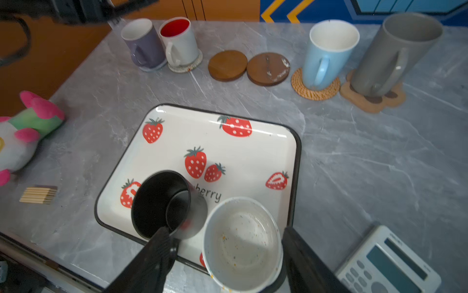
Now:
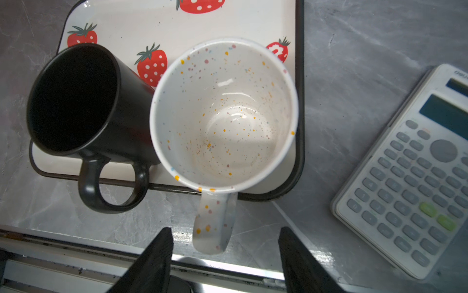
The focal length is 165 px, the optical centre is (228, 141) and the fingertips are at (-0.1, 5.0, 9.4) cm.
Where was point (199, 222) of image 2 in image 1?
out of view
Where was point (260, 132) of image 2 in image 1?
[261, 238]
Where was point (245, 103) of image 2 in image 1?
[254, 214]
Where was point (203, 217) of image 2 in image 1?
out of view
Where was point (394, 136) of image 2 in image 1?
[348, 270]
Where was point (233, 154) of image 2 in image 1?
[239, 249]
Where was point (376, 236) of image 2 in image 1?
out of view
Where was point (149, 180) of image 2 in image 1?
[177, 253]
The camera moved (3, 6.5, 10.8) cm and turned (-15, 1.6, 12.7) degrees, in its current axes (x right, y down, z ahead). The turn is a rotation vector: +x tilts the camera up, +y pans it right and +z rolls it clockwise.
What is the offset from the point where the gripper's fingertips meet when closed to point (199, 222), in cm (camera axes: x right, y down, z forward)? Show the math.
Match in image 1: out of view, so can't triangulate
Depth by eye ≈ 9.5 cm
Right of the camera ≈ -1.7 cm
Down from the camera ≈ 4.4 cm
Offset = (right, down, depth) − fingertips = (-1.7, 4.4, 9.5) − (-0.1, 5.0, 9.4) = (-1.6, -0.6, 0.1) cm
Between the fingers? yes
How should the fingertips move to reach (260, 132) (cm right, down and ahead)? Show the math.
Match in image 1: (261, 238)
Lens distortion: small, but non-square pixels can throw off triangulation
Depth by eye ≈ 17.6 cm
Right of the camera = (x − centre x) × depth ÷ focal length = (260 − 228) × 17.6 ÷ 165 = 3.4 cm
Down from the camera = (y − centre y) × depth ÷ focal length = (132 − 141) × 17.6 ÷ 165 = -1.0 cm
Offset = (right, down, depth) − fingertips = (3.4, -1.0, 17.6) − (-0.1, 5.0, 9.4) = (3.5, -6.0, 8.2) cm
Between the fingers? no
